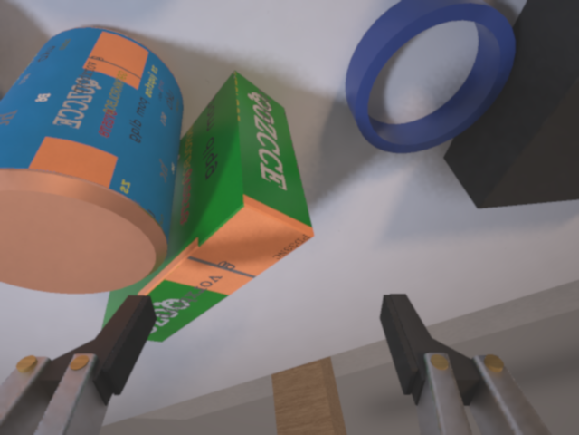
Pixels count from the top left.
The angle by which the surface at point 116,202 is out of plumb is 45 degrees.
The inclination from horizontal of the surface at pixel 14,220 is 0 degrees.
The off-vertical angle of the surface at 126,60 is 0 degrees.
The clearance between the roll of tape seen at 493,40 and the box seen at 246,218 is 4.1 centimeters.
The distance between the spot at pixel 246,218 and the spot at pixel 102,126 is 6.2 centimeters.
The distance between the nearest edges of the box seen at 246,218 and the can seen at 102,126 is 0.7 centimeters.
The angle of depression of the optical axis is 38 degrees.
